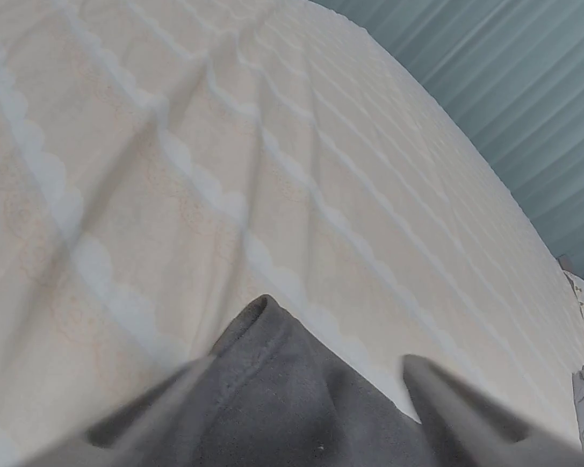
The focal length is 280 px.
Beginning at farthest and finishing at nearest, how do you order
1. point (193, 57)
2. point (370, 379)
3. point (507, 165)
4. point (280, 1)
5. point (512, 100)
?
point (507, 165) → point (512, 100) → point (280, 1) → point (193, 57) → point (370, 379)

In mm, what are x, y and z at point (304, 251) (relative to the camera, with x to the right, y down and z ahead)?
(8, 11, 173)

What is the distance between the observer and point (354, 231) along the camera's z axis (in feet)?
0.70

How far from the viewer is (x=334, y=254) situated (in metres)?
0.19

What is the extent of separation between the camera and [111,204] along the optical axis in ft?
0.40

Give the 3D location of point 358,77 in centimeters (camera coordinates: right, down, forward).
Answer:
(11.9, -28.7, 45.9)

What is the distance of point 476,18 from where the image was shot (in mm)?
924

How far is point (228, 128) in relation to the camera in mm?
188

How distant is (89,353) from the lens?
89 millimetres

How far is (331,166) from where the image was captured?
24.1cm

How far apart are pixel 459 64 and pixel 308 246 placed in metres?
1.46

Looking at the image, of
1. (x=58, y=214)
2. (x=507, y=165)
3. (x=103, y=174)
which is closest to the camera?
(x=58, y=214)

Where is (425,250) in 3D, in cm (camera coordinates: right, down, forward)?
(13.4, 1.8, 26.2)

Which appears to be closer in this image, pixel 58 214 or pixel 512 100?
pixel 58 214

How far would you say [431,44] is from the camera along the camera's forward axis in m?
1.10

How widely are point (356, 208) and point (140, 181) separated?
16.4 cm

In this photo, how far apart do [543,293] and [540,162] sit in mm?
976

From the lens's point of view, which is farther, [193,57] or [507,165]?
[507,165]

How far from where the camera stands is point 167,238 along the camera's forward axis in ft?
0.43

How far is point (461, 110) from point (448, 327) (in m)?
1.39

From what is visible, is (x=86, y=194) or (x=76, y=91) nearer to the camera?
(x=86, y=194)

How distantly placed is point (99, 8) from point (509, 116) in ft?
5.13

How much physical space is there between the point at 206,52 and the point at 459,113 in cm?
141.5
